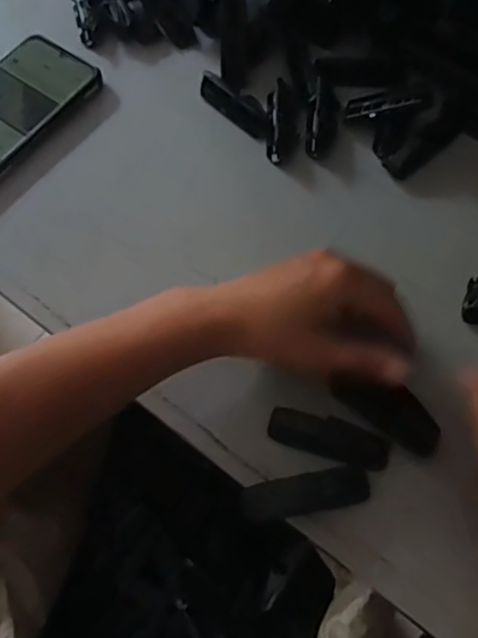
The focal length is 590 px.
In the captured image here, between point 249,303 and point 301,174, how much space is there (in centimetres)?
16.4

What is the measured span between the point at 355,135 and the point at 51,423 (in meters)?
0.31

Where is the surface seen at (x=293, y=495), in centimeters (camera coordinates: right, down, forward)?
(3.3, 10.2, 35.3)

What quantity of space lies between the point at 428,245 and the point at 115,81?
11.44 inches

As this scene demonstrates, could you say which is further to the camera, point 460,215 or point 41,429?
point 460,215

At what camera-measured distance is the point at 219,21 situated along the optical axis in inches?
18.45

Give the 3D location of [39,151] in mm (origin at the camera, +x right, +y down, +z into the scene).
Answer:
(-156, -133, 455)

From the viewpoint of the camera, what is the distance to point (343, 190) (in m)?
0.45

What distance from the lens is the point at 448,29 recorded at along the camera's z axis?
16.62 inches

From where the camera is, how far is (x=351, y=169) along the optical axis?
0.45m

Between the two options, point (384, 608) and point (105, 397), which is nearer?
point (105, 397)

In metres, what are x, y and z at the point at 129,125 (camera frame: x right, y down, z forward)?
(-0.088, -0.158, 0.468)

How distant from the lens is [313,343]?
326mm

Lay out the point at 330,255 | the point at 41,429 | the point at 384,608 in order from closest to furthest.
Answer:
the point at 41,429 → the point at 330,255 → the point at 384,608

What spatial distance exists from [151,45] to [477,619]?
490 mm

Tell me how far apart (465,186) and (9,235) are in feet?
1.13

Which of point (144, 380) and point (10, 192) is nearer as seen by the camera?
point (144, 380)

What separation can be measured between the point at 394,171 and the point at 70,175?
249mm

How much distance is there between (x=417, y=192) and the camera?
1.449ft

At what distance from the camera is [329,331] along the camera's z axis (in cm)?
32.6

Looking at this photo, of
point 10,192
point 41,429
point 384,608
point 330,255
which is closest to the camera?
point 41,429

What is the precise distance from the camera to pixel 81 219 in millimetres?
432

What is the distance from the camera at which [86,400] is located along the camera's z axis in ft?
1.03
